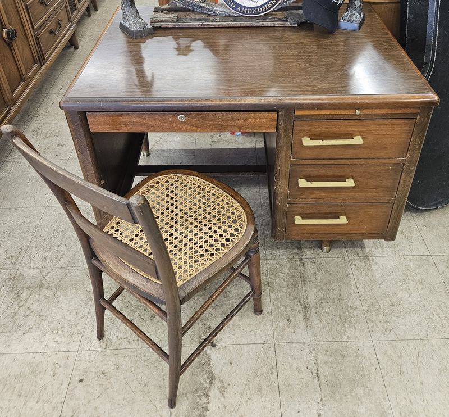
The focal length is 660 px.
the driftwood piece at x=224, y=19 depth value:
2.3 m
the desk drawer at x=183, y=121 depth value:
2.0 m
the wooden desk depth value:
2.0 m
